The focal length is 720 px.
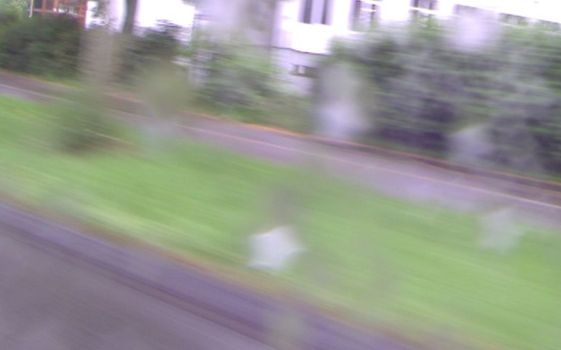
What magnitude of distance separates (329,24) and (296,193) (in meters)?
23.0

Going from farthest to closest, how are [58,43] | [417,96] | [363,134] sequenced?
[58,43] → [363,134] → [417,96]

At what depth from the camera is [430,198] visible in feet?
27.2

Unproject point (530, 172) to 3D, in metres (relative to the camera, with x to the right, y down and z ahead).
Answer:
(4.34, -0.01, 12.10)

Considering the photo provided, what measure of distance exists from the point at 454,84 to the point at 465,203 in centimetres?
518

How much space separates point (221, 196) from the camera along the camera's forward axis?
7.11 meters

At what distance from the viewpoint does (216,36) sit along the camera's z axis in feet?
58.4

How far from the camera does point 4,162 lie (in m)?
8.05

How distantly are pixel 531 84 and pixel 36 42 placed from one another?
705 inches

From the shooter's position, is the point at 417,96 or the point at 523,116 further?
the point at 417,96

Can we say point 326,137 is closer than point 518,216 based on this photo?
No

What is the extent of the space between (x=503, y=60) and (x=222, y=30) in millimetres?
7627

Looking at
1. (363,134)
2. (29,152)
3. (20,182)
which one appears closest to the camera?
(20,182)

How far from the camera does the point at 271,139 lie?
13810mm

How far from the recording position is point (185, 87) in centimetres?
1944

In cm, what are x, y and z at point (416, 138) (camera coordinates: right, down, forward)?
(272, -68, 1423)

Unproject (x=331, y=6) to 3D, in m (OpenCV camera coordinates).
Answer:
(2.14, -6.79, 29.77)

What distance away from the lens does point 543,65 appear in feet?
38.4

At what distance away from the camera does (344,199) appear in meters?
7.91

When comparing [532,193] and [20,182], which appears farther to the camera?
[532,193]

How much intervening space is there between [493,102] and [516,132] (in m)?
0.63

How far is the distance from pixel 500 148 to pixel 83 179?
25.0ft

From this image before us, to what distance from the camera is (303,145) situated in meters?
13.3
